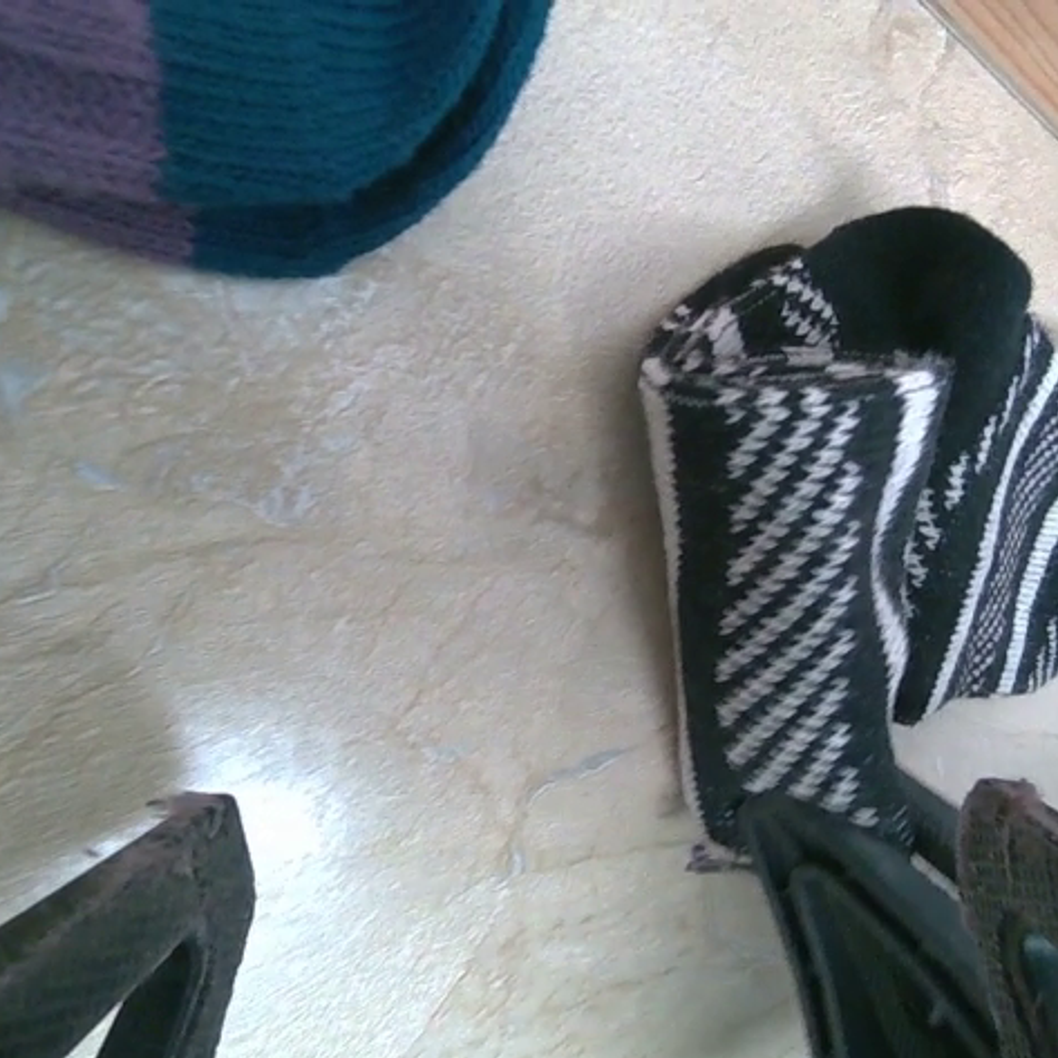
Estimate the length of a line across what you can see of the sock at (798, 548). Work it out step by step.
Actual size: about 9.0 cm
Endpoints: (787, 248), (809, 800)
Size in pixels = sqrt((809 - 787)^2 + (800 - 248)^2) = 552 px
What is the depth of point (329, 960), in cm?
12.3
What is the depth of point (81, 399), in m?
0.094
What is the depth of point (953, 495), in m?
0.154
